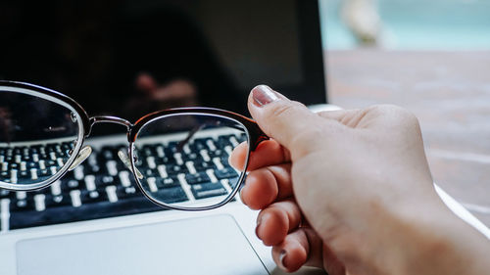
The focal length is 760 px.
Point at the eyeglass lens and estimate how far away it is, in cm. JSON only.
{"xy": [188, 159], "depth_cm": 35.6}
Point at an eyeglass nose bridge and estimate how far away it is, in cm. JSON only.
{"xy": [109, 121], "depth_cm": 32.2}
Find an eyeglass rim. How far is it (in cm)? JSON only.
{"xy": [194, 114], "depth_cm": 31.3}
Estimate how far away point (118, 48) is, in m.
0.400
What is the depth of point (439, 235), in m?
0.264
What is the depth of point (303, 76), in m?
0.426
